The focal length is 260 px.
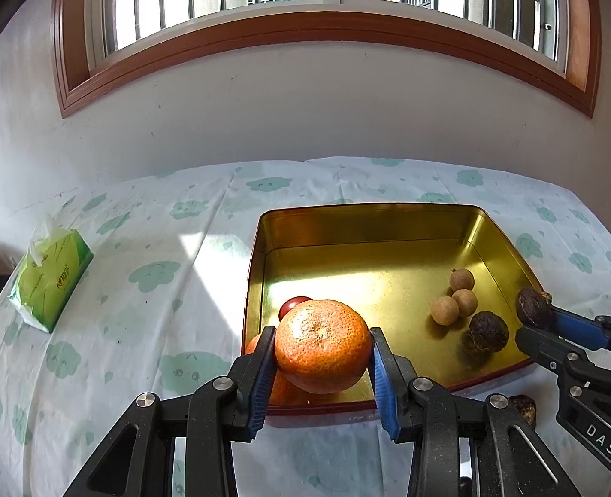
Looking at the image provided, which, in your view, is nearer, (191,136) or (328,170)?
(328,170)

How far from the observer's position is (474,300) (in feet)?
0.612

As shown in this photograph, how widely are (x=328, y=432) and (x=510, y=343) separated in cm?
17.5

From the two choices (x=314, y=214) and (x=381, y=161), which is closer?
(x=314, y=214)

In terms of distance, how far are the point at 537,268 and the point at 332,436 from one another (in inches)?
11.84

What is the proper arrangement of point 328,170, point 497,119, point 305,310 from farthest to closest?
point 497,119, point 328,170, point 305,310

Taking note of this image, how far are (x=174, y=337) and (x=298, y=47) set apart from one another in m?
0.529

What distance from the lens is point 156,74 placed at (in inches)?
17.17

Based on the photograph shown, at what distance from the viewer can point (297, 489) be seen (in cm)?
11.2

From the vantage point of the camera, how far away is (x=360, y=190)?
14.08 inches

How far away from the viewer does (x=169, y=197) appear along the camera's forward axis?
38.7cm

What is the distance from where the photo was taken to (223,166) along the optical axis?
1.448ft

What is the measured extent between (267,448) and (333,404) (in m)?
0.069

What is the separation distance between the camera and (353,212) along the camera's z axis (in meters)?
0.249

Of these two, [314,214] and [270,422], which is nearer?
[270,422]

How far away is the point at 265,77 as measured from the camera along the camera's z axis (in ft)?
1.500

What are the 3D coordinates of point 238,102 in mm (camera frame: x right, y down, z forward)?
(-147, -312, 492)

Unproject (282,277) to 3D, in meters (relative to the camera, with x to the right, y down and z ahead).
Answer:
(-0.022, 0.027, 0.247)

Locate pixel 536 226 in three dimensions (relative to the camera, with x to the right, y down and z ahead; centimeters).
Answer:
(35.7, -4.1, 29.3)

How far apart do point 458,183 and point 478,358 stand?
1.024 ft

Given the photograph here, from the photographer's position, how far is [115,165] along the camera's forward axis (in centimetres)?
57.8

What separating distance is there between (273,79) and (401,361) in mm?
548

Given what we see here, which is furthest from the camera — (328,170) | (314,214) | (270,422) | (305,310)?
(328,170)
